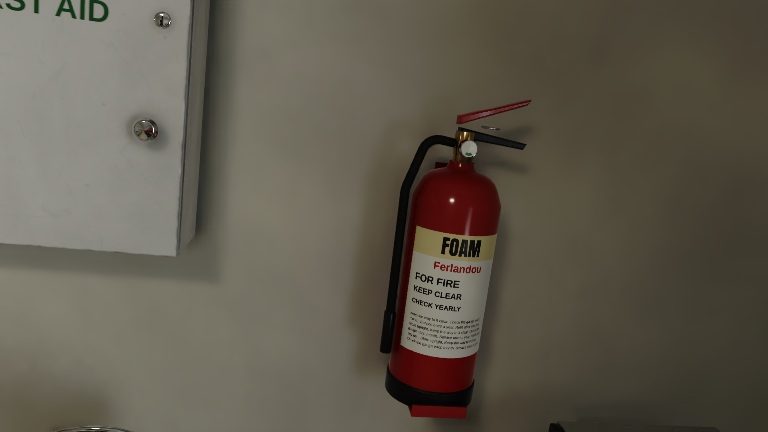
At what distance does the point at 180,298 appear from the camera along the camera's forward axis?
1.02 m

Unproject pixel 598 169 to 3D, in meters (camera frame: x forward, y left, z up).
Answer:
(1.076, -0.396, 0.086)

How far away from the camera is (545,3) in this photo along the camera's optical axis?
1.00m

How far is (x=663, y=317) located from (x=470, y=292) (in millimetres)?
496

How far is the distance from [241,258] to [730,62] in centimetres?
95.5

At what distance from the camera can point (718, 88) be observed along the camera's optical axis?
1076mm

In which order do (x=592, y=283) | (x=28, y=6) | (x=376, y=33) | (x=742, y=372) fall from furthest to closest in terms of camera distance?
(x=742, y=372), (x=592, y=283), (x=376, y=33), (x=28, y=6)

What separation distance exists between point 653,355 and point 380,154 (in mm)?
690

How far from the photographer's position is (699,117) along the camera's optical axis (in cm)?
108.3

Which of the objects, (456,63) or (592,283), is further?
(592,283)

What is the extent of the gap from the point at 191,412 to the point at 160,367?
0.339ft

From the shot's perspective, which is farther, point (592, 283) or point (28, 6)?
point (592, 283)

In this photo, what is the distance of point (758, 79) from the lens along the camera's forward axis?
3.554ft

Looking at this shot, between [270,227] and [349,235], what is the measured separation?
0.14m

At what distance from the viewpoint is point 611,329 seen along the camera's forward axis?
114.8cm

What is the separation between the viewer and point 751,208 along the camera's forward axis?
113.6cm

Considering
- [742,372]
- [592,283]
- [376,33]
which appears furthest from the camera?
[742,372]

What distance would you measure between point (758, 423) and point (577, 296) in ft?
1.73

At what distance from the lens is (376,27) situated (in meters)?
0.97

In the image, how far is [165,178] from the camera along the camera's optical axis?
827mm

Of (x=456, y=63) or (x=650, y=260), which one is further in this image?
(x=650, y=260)

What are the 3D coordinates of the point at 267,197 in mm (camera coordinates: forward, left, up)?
(1004, 201, 32)

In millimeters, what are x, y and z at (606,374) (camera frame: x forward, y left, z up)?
(1167, -445, -317)
